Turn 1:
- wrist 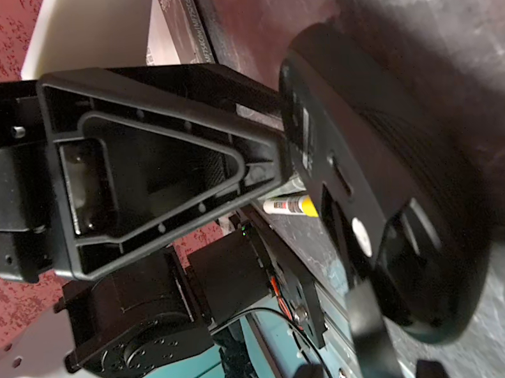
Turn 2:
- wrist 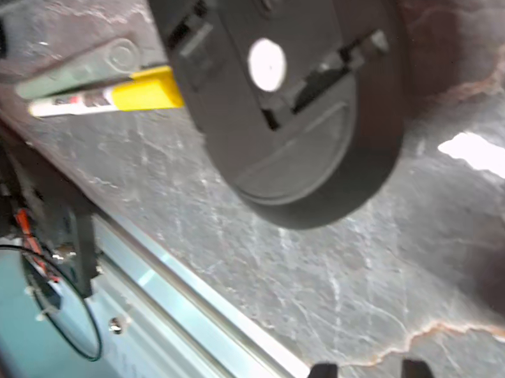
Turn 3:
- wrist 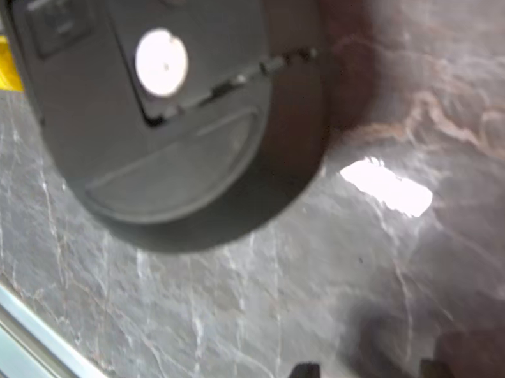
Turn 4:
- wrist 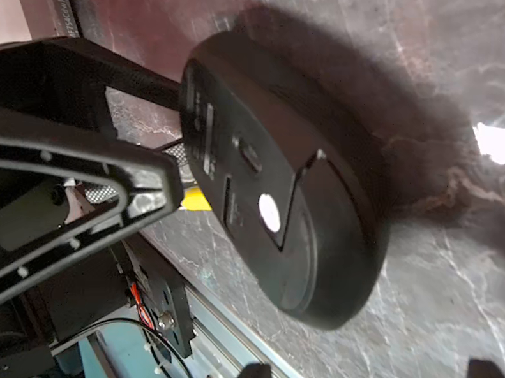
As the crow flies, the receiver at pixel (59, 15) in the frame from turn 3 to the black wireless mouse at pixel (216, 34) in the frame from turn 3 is 3.4 cm.
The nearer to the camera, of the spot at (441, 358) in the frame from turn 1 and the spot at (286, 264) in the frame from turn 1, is the spot at (441, 358) in the frame from turn 1.
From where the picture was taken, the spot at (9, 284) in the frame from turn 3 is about 19.3 cm away.
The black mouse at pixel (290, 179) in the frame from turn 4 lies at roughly 10.7 cm from the camera.
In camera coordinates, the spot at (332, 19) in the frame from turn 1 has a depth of 14.6 cm.
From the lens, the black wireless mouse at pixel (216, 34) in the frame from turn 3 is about 7.2 cm away.
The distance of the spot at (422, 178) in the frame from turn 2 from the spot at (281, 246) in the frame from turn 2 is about 6.7 cm.
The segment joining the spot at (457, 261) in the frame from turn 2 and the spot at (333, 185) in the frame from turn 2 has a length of 4.7 cm.
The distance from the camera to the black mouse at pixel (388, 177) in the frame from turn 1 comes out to 9.4 cm.
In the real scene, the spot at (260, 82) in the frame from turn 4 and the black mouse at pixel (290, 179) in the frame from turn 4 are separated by 3.1 cm, point to point.
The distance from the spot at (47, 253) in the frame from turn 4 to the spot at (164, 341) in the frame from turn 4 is 25.5 cm.
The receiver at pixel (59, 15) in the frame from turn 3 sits 8.8 cm from the camera.
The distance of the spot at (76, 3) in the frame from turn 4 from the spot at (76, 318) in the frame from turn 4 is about 20.8 cm.
